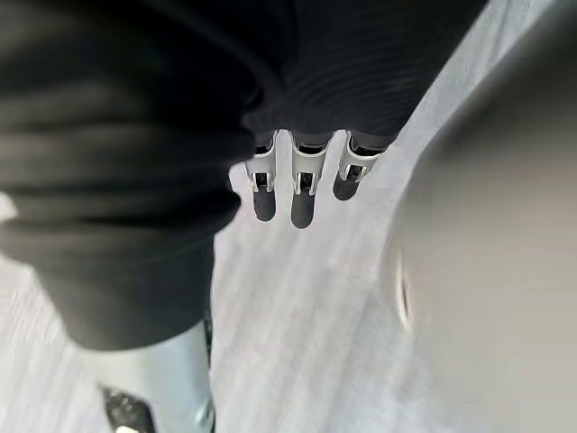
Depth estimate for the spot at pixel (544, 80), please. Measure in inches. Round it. 6
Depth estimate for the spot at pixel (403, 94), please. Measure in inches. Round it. 3
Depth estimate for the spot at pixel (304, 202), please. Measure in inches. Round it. 7
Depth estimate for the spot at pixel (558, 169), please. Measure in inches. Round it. 6
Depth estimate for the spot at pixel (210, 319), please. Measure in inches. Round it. 3
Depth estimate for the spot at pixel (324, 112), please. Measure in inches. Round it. 3
